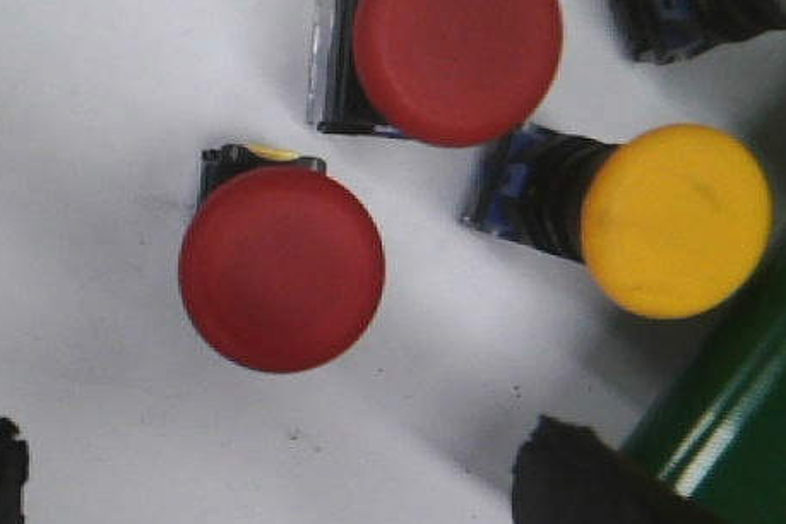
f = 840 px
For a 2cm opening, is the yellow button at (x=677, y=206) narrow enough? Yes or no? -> no
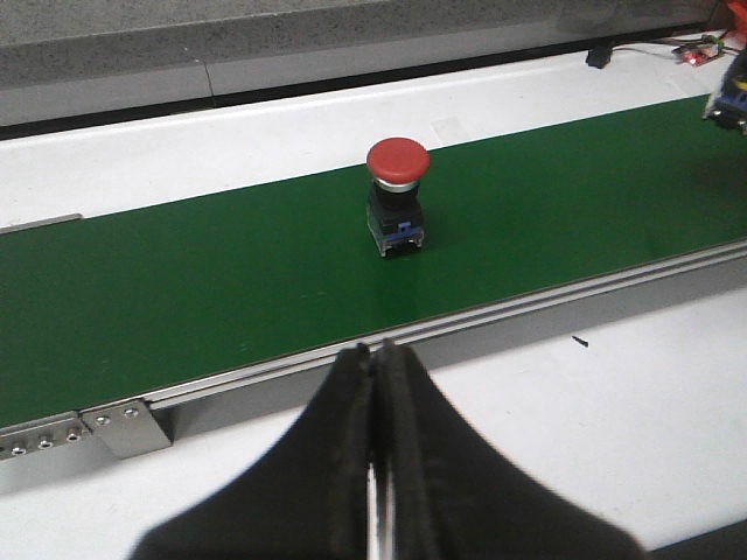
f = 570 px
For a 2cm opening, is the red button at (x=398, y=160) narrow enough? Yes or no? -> no
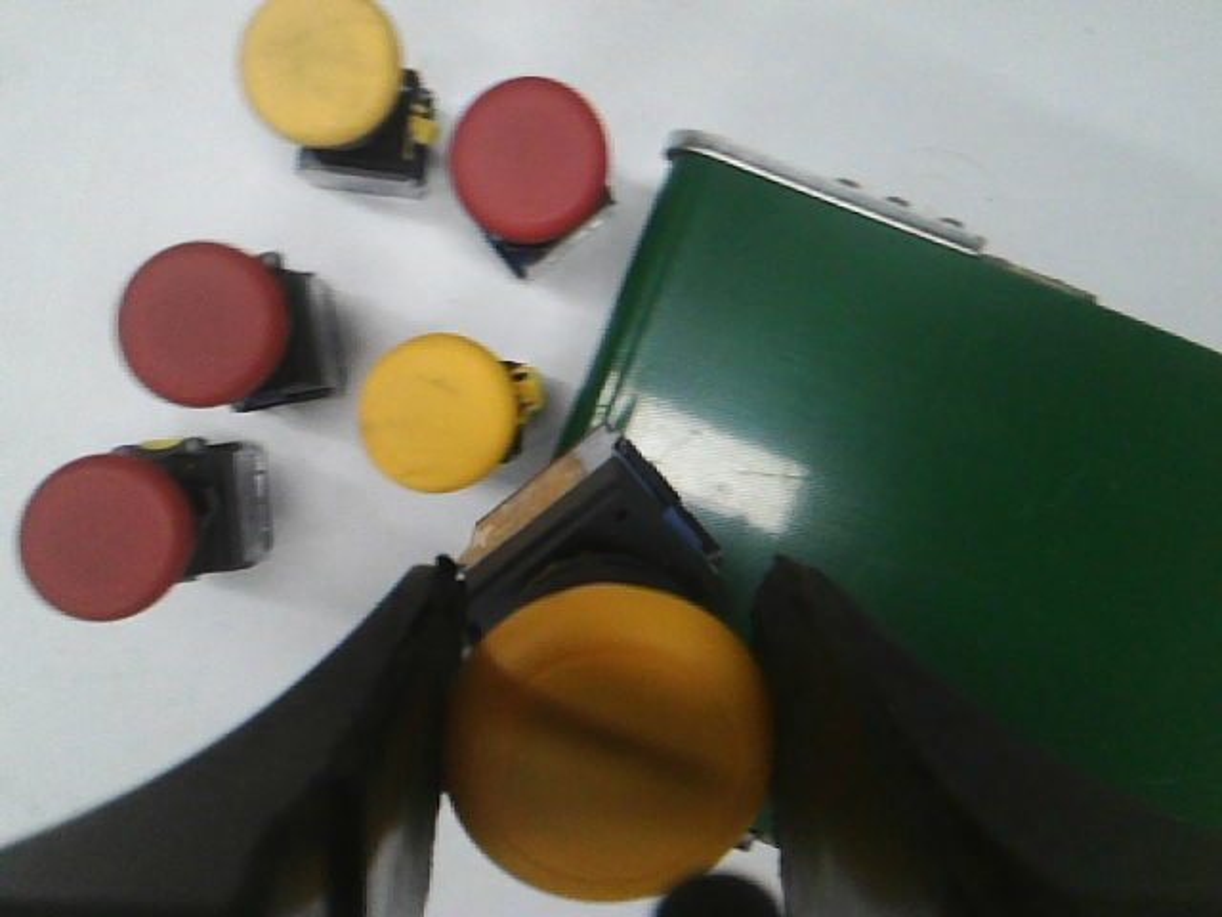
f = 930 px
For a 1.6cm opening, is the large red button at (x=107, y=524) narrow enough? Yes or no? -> no
